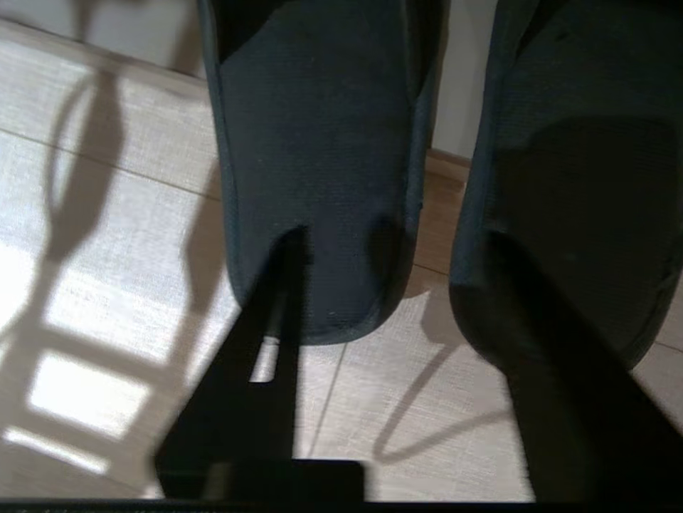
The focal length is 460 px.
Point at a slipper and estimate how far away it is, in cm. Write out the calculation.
Pixel: (320, 68)
Edges: (221, 172), (422, 172)
Span in pixels = 422 − 221 = 201 px
Real span ≈ 8.0 cm
Depth = focal length × real span ÷ span in pixels = 460 × 8.0 ÷ 201 = 18.3 cm
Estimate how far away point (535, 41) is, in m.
0.164
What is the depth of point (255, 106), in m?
0.177
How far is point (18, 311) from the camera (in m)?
0.292
